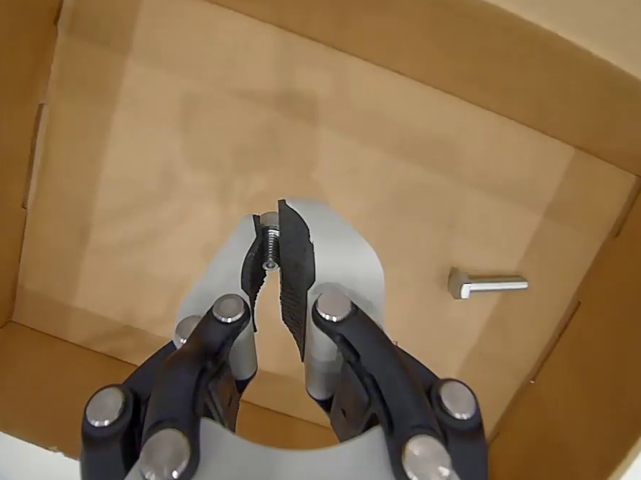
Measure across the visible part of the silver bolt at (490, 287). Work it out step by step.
True size ≈ 3.6 cm
Edge pixels: (447, 282), (515, 291)
Size in pixels = √((515 - 447)² + (291 - 282)²) = 69 px
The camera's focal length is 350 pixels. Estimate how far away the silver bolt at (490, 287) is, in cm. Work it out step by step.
Depth = focal length · true size / size in pixels = 350 · 3.6 / 69 = 18.3 cm
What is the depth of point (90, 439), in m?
0.064
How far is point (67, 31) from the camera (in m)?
0.165
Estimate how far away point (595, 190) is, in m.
0.170
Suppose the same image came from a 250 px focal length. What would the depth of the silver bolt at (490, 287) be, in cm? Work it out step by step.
Depth = focal length · true size / size in pixels = 250 · 3.6 / 69 = 13.0 cm
